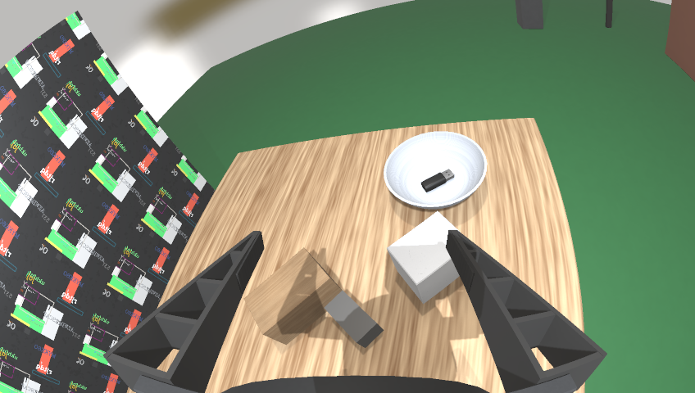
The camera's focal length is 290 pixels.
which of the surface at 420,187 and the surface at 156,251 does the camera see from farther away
the surface at 156,251
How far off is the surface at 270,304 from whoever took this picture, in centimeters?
25.0cm
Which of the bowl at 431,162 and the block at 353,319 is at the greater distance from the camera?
the bowl
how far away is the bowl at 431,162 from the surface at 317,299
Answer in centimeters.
21.3cm
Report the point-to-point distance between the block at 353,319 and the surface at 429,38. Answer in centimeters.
275.3cm
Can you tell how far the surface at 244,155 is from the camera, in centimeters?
53.2cm
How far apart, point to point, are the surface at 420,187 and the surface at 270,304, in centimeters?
21.0cm
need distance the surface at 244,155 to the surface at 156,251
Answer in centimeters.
30.2cm
